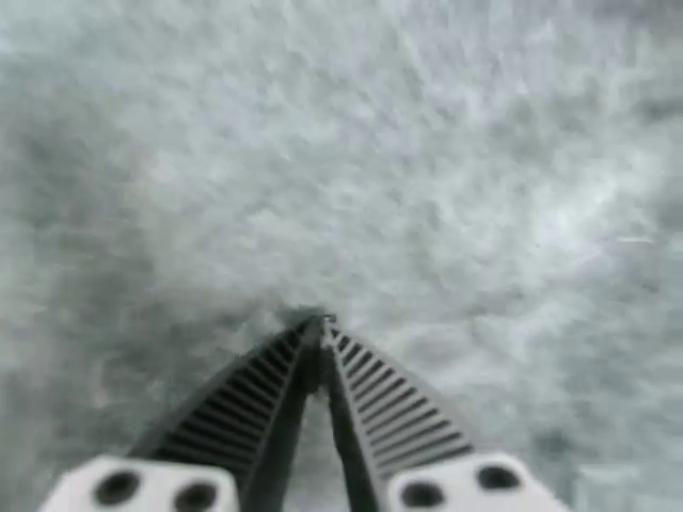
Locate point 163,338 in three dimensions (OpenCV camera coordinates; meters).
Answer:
(-0.052, 0.024, 0.141)

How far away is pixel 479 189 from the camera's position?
0.139 meters

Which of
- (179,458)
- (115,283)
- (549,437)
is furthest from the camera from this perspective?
(115,283)

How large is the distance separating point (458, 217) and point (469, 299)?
2.4 cm

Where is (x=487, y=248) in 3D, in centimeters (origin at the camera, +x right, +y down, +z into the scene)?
(4.1, -0.2, 13.5)

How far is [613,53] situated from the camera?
141 millimetres

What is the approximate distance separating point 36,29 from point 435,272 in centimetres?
16.2

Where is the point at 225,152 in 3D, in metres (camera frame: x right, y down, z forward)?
(-0.037, -0.033, 0.151)

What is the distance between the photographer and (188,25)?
161 millimetres

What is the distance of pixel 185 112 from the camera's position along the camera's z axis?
155mm

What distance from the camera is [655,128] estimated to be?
13.5cm

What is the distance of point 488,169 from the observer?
0.140 m

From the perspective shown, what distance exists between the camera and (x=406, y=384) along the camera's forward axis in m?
0.099

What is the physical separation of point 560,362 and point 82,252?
0.143 metres

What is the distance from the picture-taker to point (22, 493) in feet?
0.448

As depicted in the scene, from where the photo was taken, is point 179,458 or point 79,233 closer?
point 179,458

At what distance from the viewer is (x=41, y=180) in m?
0.157

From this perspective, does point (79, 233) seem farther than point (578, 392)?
Yes

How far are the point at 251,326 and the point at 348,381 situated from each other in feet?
0.156

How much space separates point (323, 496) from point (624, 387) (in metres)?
0.082

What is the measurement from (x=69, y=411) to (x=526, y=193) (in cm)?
14.5

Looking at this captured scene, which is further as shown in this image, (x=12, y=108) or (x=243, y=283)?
(x=12, y=108)

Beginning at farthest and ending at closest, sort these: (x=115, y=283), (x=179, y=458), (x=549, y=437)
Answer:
(x=115, y=283) → (x=549, y=437) → (x=179, y=458)
